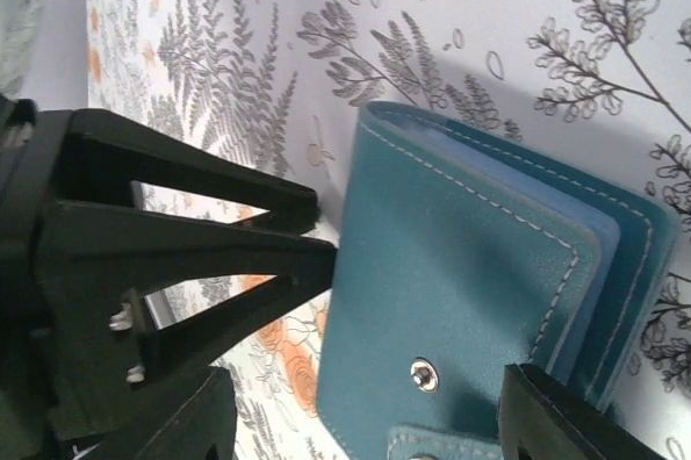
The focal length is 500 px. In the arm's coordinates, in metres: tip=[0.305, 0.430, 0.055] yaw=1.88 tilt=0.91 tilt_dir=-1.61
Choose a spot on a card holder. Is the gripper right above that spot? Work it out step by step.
Card holder: at (503, 256)
Where the gripper would land: (457, 355)
Error right in the image ≈ 0.011 m
Error up in the image ≈ 0.025 m
Image right, in the arm's axes = (cos(yaw), sin(yaw)) = (cos(1.88), sin(1.88)) = (-0.304, 0.953)
Image up, in the arm's axes = (-sin(yaw), cos(yaw)) = (-0.953, -0.304)
Move = error right × image right + error up × image up = 0.011 × (-0.304, 0.953) + 0.025 × (-0.953, -0.304) = (-0.027, 0.003) m
Goal = tip + move = (0.305, 0.430) + (-0.027, 0.003) = (0.278, 0.433) m
Distance to move = √((-0.027)² + 0.003²) = 0.027 m
Lined up (within 0.02 m)? 0.027 ≥ 0.02, so no
